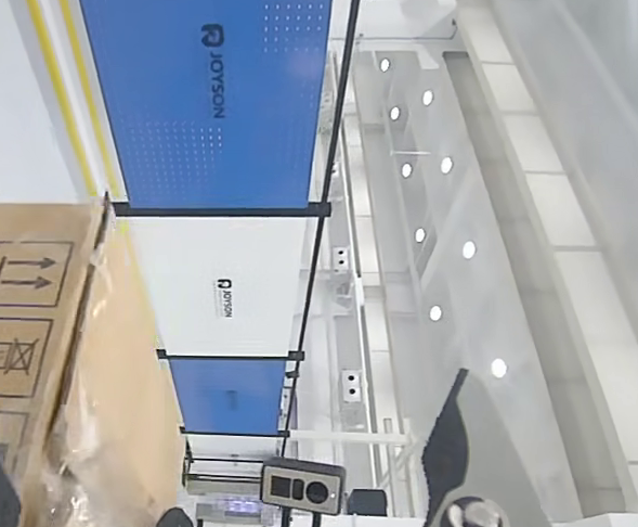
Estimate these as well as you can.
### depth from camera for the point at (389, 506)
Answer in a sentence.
Along the camera's viewing axis, the point at (389, 506) is 624.0 centimeters out.

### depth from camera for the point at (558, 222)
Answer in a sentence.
Along the camera's viewing axis, the point at (558, 222) is 559.5 centimeters out.

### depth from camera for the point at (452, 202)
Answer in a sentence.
Along the camera's viewing axis, the point at (452, 202) is 691.3 centimeters out.

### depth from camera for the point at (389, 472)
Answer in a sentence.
Along the camera's viewing axis, the point at (389, 472) is 634.8 centimeters out.

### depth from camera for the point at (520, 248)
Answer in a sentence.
Along the camera's viewing axis, the point at (520, 248) is 607.6 centimeters out.

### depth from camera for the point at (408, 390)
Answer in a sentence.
Along the camera's viewing axis, the point at (408, 390) is 666.8 centimeters out.

